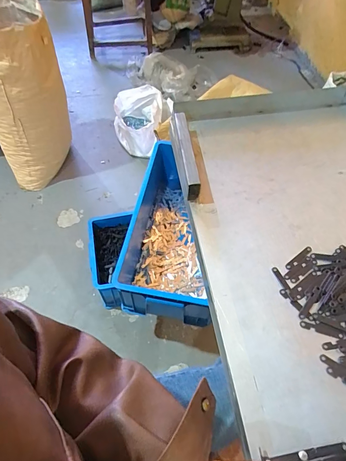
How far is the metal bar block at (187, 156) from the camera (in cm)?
52.3
